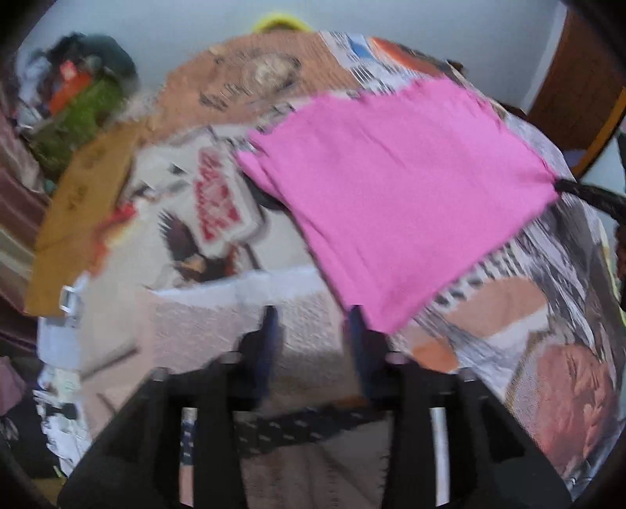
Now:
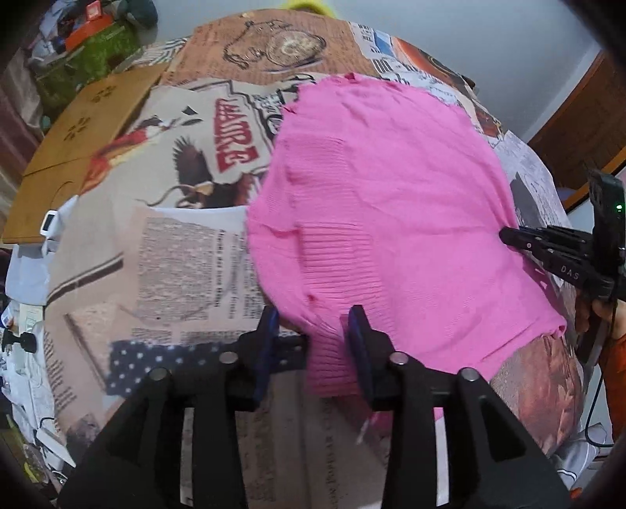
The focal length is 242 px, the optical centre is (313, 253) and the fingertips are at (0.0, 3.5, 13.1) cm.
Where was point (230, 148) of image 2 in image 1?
[212, 214]
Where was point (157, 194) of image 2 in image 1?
[154, 275]
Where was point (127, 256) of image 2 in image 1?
[141, 341]
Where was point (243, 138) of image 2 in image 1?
[223, 200]
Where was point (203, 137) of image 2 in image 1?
[186, 207]
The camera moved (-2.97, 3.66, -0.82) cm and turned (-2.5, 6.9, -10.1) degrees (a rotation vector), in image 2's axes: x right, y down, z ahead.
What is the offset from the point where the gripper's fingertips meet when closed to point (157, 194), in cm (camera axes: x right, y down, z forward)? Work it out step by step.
Same point in image 1: (154, 275)
Lens distortion: significant, but it mostly cancels in the depth
Corrected for the turn = (154, 275) rotated by (2.5, -6.9, 10.1) degrees = (108, 232)
Shift in x = 108 - 157 = -49 px
Pixels from centre = 108 - 313 = -205 px
Depth = (focal length * move right - pixels from centre * move ahead) / shift = (242 * (-2.97) - (-205) * (-0.82)) / (-49) = (-718.74 - 168.1) / (-49) = -886.84 / (-49) = 18.1 cm
Right of the camera: about -14.2 cm
Down from the camera: about -5.4 cm
From the fingertips = (right, down, depth) - fingertips = (-14.2, -5.4, 18.1) - (0.0, 3.5, 13.1) = (-14.2, -8.9, 5.0) cm
Is that point where the fingertips would close? no
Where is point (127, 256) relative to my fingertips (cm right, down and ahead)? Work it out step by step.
Same point in image 1: (141, 341)
Lens distortion: too large to triangulate
Depth: about 14.9 cm
Right of the camera: about -14.7 cm
Down from the camera: about 0.2 cm
From the fingertips = (right, down, depth) - fingertips = (-14.7, 0.2, 14.9) - (0.0, 3.5, 13.1) = (-14.7, -3.3, 1.8) cm
Is that point where the fingertips would close? no
